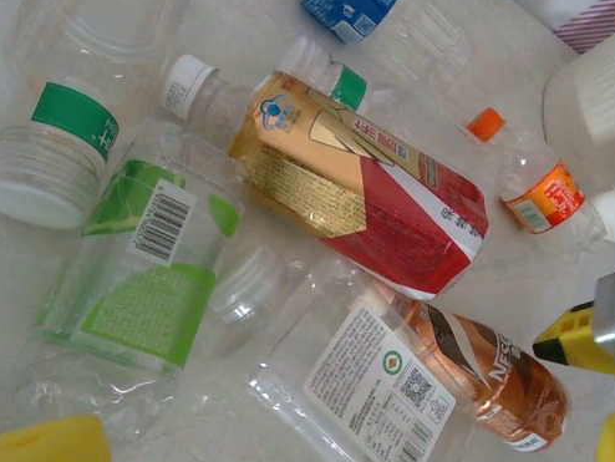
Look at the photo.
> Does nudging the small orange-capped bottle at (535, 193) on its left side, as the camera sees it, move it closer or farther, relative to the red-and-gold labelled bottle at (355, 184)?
Farther.
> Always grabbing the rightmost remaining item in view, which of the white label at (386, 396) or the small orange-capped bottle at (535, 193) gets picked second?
The white label.
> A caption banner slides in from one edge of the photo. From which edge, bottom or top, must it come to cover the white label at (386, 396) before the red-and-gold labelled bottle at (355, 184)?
Bottom.
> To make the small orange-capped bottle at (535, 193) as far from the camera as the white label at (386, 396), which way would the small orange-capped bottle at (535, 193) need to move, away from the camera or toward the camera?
Toward the camera.
